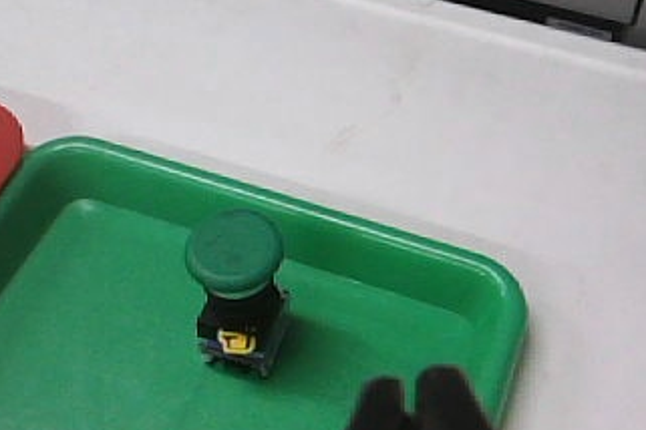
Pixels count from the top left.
Along the camera's viewing axis, the green button seen at [234, 248] is 38.6 centimeters out.
Width-wise, the green button seen at [234, 248] comes in at 3.7 centimeters.
